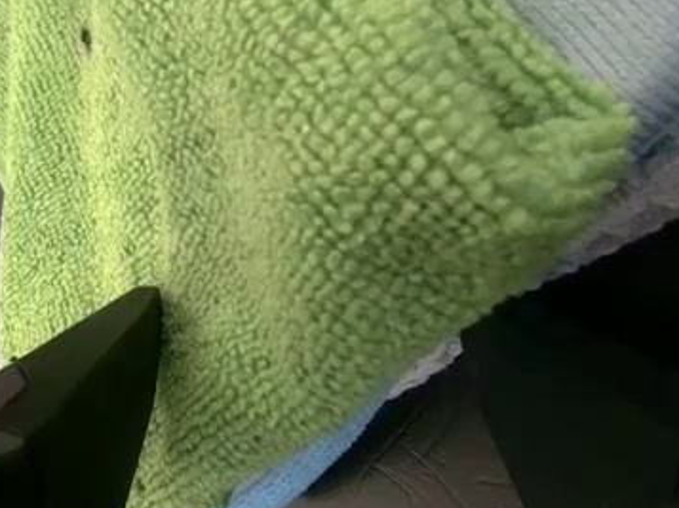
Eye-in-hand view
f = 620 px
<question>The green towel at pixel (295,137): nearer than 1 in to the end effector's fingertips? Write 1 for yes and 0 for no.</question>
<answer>0</answer>
